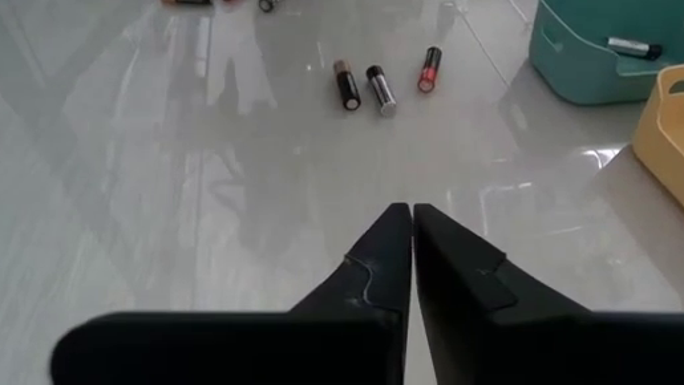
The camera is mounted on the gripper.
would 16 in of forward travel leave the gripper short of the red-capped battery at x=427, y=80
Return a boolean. False
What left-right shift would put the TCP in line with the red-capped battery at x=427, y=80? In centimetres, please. 3.7 to the right
